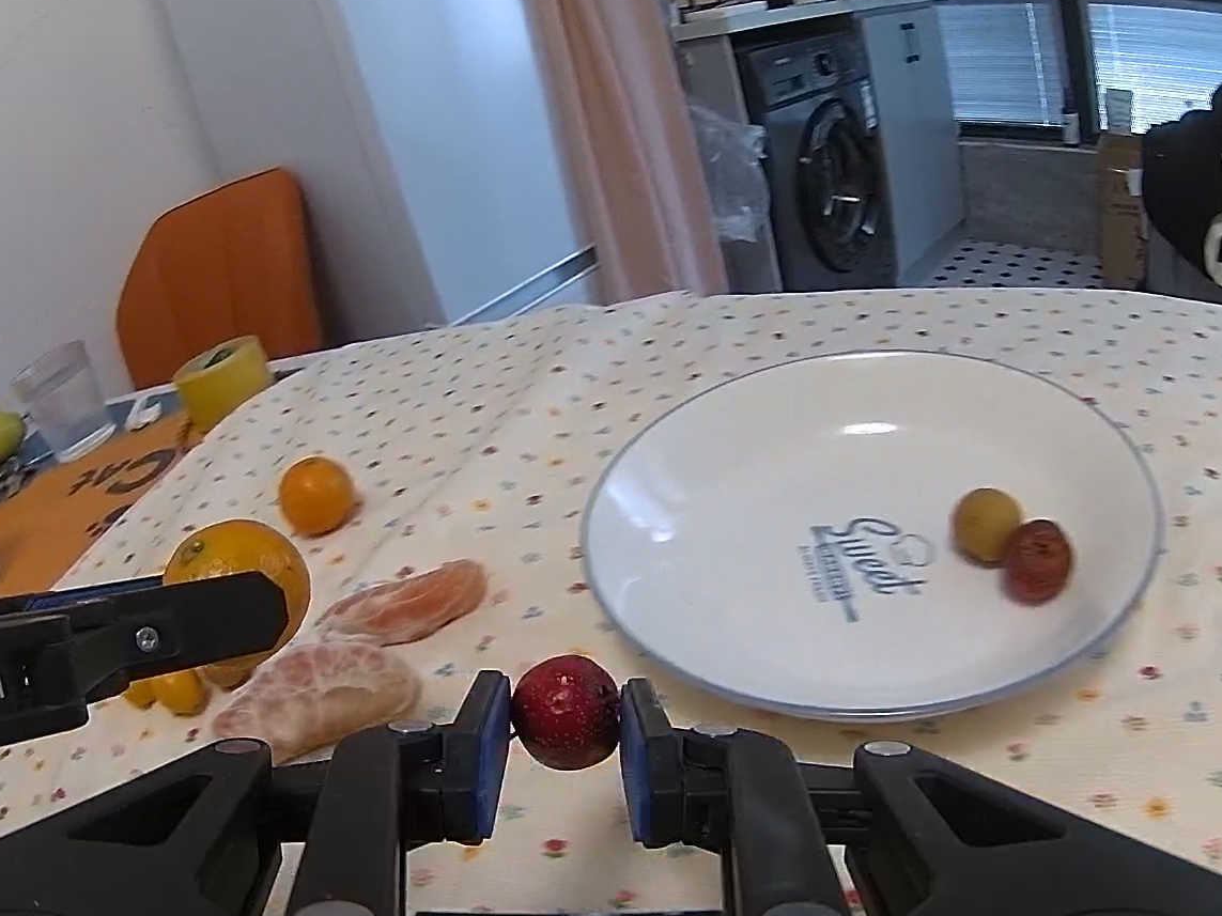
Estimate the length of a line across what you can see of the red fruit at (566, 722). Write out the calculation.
Real size ≈ 2.0 cm
Edge pixels: (566, 655), (566, 771)
Size in the image = 771 - 655 = 116 px
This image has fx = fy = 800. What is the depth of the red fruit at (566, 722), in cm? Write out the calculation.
Depth = focal length · real size / size in the image = 800 · 2.0 / 116 = 13.8 cm
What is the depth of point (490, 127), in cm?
108.1
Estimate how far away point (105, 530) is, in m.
0.507
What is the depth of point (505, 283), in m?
1.168
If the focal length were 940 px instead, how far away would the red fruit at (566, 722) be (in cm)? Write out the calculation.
Depth = focal length · real size / size in the image = 940 · 2.0 / 116 = 16.2 cm
